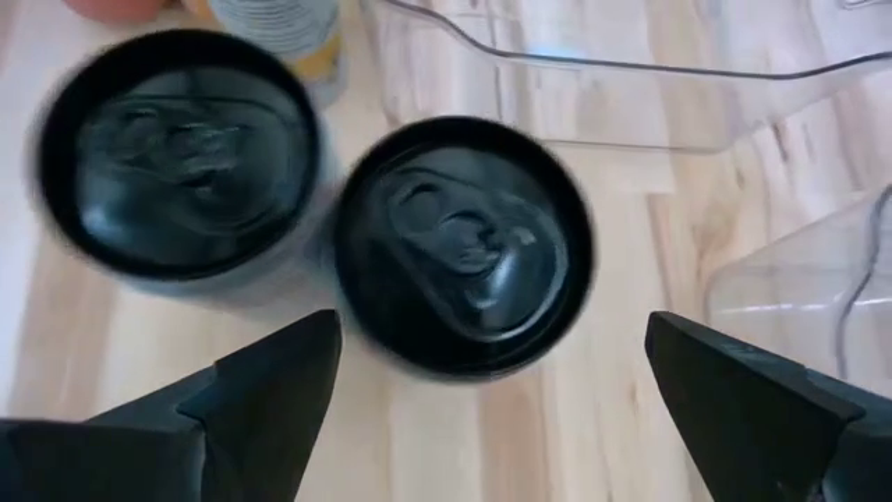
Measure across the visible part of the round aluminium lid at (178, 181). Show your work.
Real span ≈ 5.6 cm
Edge pixels: (178, 29), (178, 279)
Apparent span = 279 - 29 = 250 px
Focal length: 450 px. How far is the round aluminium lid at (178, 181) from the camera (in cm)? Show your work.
Depth = focal length × real span / apparent span = 450 × 5.6 / 250 = 10.1 cm
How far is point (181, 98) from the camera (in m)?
0.101
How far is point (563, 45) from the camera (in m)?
0.289
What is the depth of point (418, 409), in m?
0.234
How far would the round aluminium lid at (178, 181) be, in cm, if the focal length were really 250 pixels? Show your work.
Depth = focal length × real span / apparent span = 250 × 5.6 / 250 = 5.6 cm
